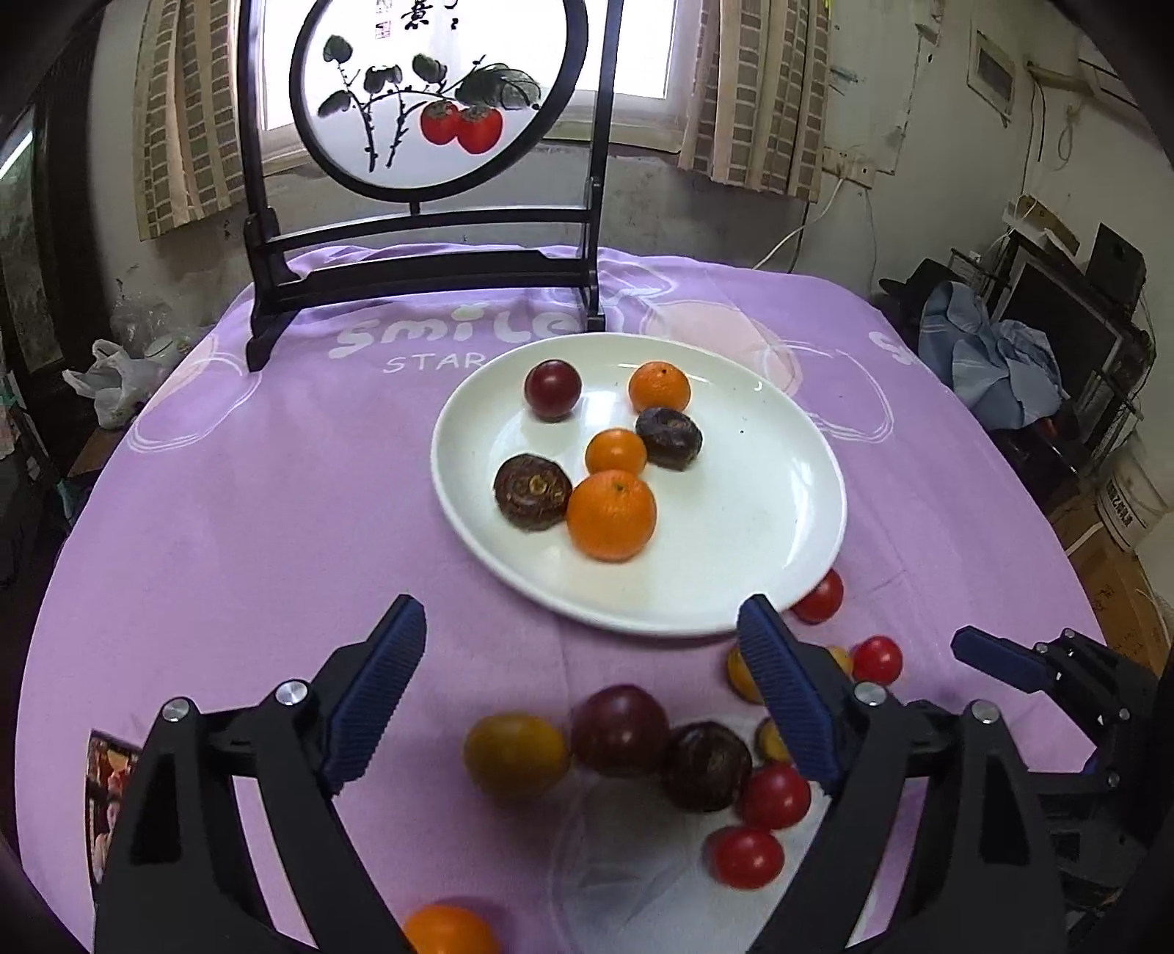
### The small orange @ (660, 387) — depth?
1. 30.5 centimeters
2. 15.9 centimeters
1. 30.5 centimeters

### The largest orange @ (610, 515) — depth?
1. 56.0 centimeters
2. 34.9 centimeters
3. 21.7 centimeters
3. 21.7 centimeters

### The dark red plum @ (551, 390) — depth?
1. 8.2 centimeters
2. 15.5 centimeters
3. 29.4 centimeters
3. 29.4 centimeters

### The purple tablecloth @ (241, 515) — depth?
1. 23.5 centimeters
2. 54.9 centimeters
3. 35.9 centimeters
1. 23.5 centimeters

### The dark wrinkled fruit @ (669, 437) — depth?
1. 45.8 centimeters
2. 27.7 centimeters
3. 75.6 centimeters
2. 27.7 centimeters

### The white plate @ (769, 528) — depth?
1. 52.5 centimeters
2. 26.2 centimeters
2. 26.2 centimeters

